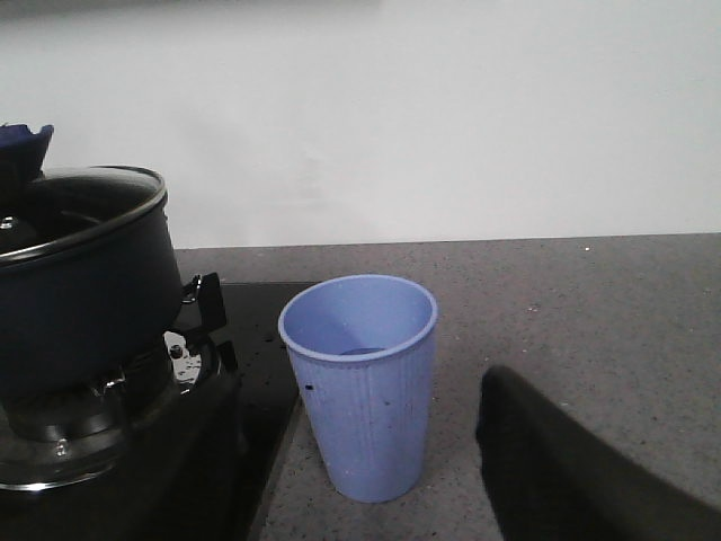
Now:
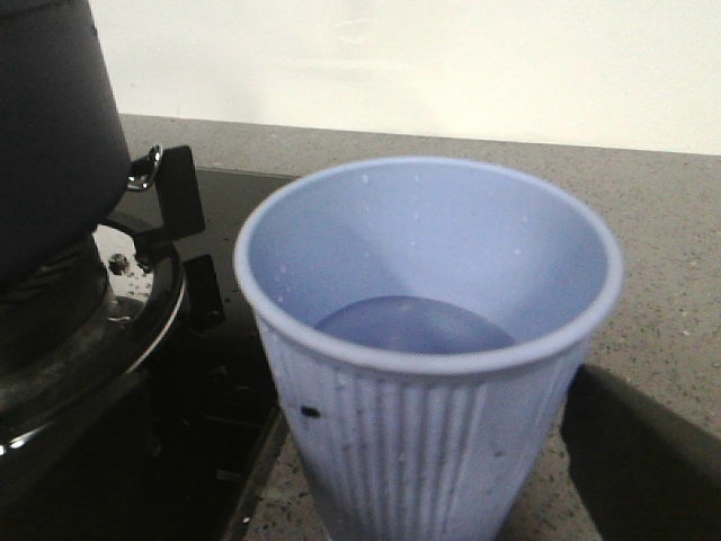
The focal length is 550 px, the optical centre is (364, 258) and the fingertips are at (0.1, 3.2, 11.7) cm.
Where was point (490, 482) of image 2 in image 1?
[388, 420]
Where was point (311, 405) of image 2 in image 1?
[309, 384]
